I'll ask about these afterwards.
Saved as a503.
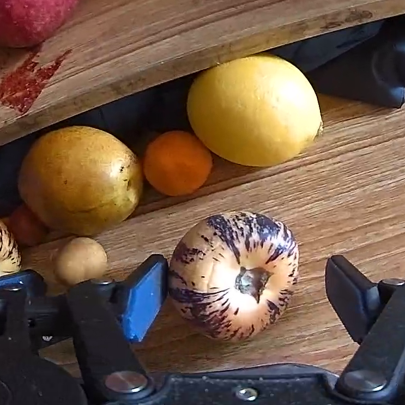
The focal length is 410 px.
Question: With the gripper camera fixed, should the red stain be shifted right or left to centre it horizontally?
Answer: right

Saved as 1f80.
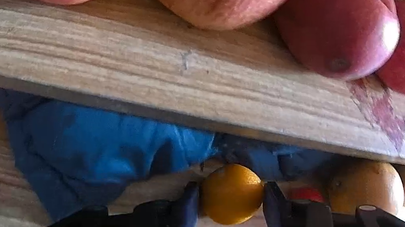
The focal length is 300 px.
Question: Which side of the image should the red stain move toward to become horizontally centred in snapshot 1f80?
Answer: left

